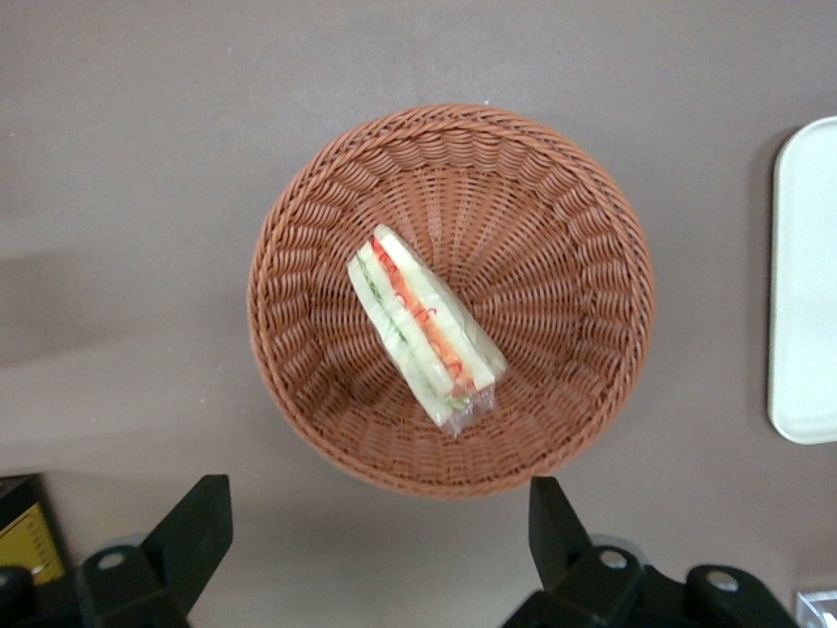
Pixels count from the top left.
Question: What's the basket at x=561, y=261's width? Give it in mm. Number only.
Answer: 288

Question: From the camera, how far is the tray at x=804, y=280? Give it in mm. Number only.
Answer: 407

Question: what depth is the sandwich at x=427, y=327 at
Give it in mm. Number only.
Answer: 324

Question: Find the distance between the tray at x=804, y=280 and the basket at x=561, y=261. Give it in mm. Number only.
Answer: 203

